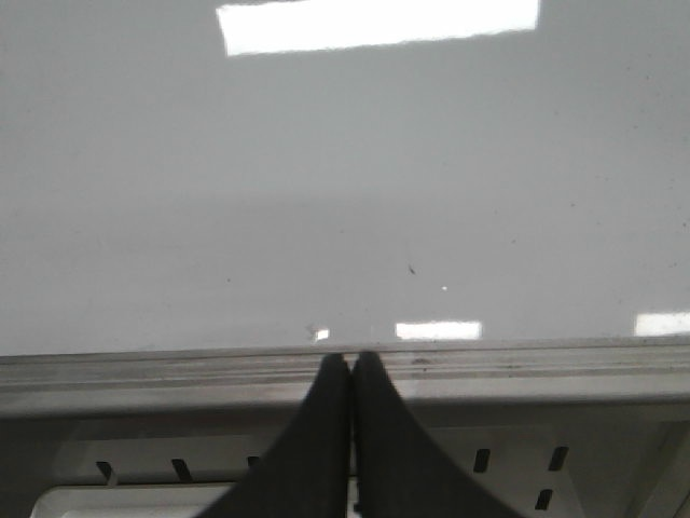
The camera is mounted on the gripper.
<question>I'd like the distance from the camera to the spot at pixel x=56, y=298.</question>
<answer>18.0 centimetres</answer>
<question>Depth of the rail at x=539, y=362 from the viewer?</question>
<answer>17.5 centimetres</answer>
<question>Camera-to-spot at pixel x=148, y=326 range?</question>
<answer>17.9 centimetres</answer>
